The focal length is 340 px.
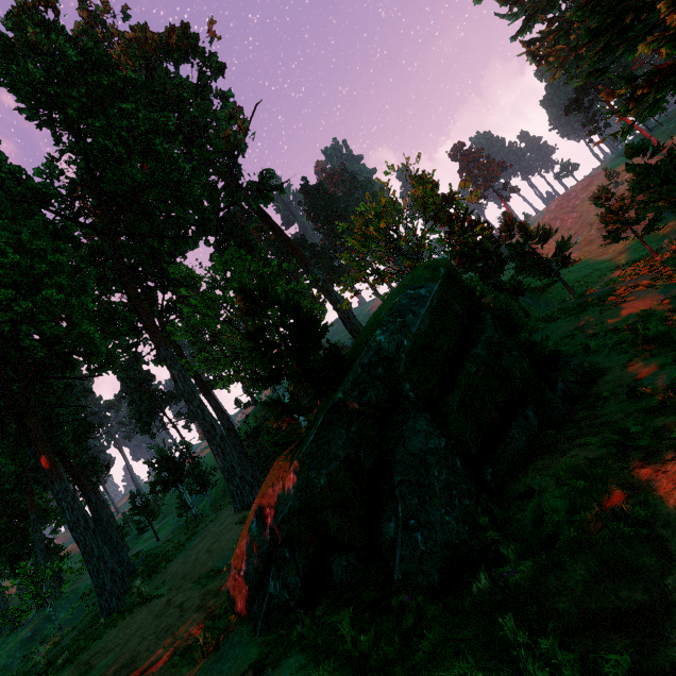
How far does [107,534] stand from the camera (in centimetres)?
2152

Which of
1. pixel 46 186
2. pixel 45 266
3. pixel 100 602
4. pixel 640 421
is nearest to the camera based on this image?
pixel 640 421

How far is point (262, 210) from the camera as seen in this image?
1285 inches

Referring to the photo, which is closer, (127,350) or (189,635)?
(189,635)

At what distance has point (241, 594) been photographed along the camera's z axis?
23.4ft

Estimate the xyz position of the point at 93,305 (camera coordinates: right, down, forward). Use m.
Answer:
(-13.07, -1.74, 18.05)

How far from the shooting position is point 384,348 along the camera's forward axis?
6532 mm

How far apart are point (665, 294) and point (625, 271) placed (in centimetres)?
2055

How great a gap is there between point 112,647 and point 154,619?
1.29 meters

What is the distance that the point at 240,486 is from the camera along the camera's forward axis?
1864 centimetres

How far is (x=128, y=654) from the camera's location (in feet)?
27.8

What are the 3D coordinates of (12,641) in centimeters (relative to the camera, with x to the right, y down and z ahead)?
(-2556, 2375, 2665)

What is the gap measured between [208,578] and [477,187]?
7839 centimetres

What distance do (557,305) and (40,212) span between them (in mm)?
30939

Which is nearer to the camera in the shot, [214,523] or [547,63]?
[214,523]

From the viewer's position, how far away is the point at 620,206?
23187 mm

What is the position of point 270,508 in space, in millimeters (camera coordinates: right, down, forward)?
(-1394, 3494, 6989)

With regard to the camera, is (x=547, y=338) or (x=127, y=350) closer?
(x=547, y=338)

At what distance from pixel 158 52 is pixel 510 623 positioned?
1518 inches

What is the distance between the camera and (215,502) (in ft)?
127

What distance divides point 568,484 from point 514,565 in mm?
1359

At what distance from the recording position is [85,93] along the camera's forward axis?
2359 centimetres

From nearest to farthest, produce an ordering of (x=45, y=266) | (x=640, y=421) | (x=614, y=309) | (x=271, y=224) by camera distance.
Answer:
(x=640, y=421) → (x=614, y=309) → (x=45, y=266) → (x=271, y=224)
